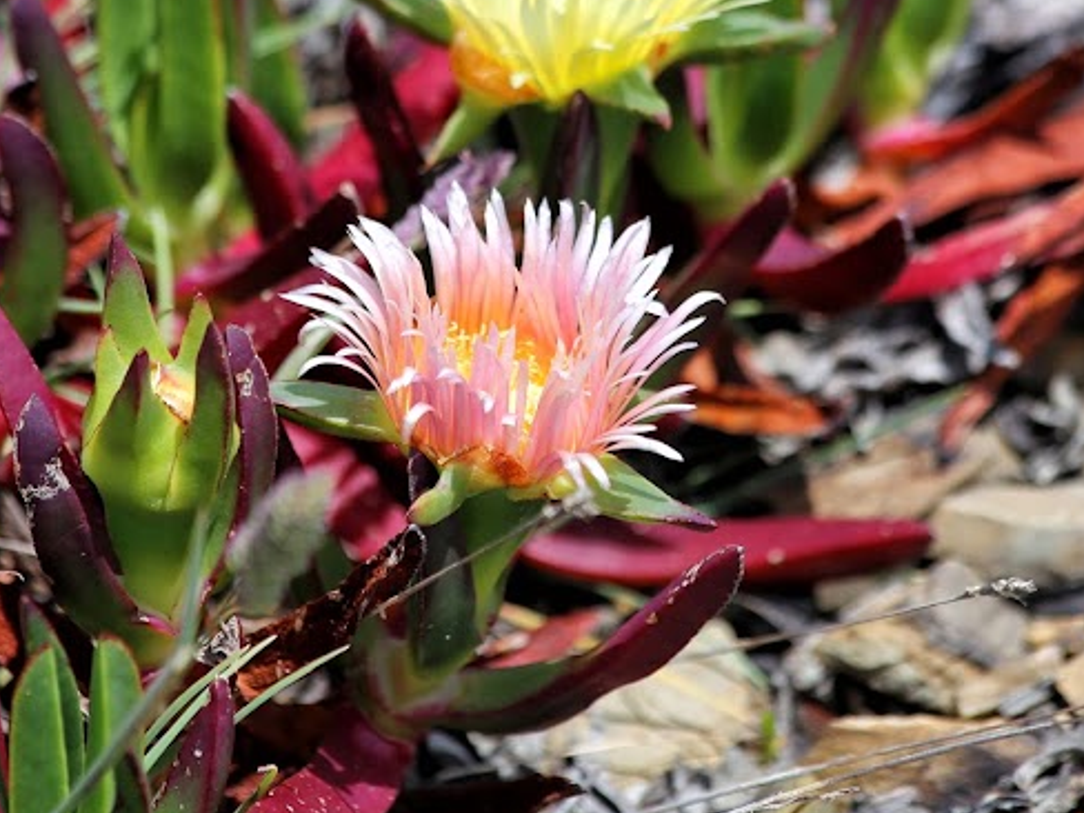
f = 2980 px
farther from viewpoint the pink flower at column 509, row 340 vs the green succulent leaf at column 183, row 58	the green succulent leaf
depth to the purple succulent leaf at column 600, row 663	51.8cm
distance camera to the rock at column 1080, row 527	61.8cm
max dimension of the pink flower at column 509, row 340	7.0cm
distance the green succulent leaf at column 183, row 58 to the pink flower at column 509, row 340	12.1cm
